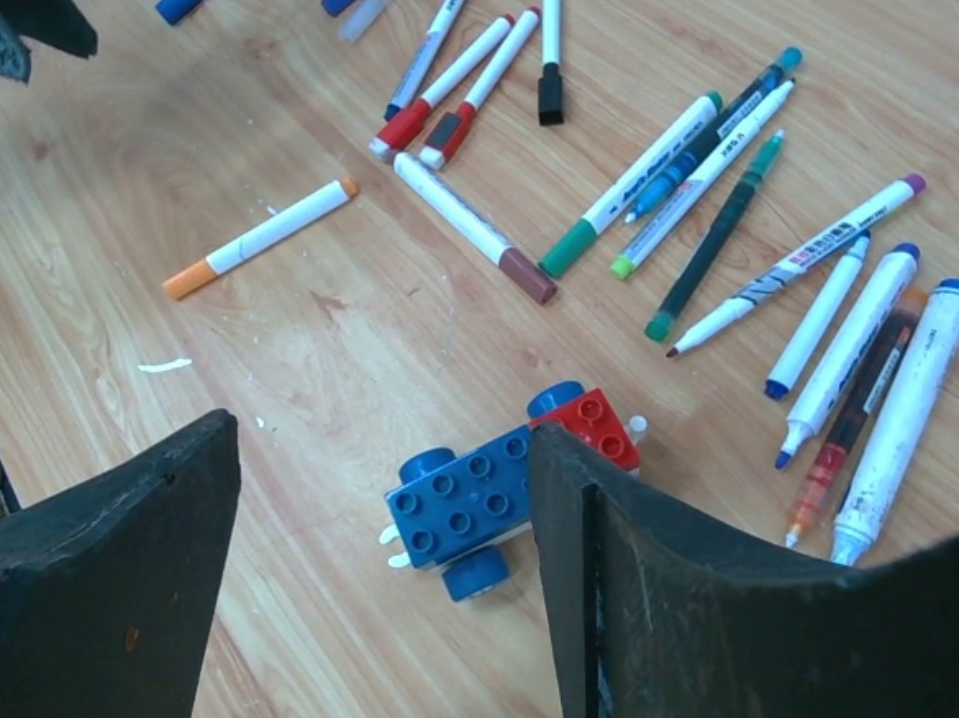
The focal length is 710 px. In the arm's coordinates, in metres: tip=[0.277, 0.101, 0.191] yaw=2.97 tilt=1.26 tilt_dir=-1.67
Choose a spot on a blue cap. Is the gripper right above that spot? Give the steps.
Blue cap: at (182, 0)
Going straight down, the gripper lands at: (476, 519)
Gap right in the image ≈ -0.195 m
Gap up in the image ≈ 0.358 m
Image right, in the arm's axes = (cos(yaw), sin(yaw)) = (cos(2.97), sin(2.97)) = (-0.985, 0.171)
Image up, in the arm's axes = (-sin(yaw), cos(yaw)) = (-0.171, -0.985)
Move = gap right × image right + gap up × image up = -0.195 × (-0.985, 0.171) + 0.358 × (-0.171, -0.985) = (0.131, -0.386) m
New position = tip + move = (0.277, 0.101) + (0.131, -0.386) = (0.408, -0.285) m
Distance to move = √(0.131² + (-0.386)²) = 0.408 m
Lined up (within 0.02 m)? 0.408 ≥ 0.02, so no
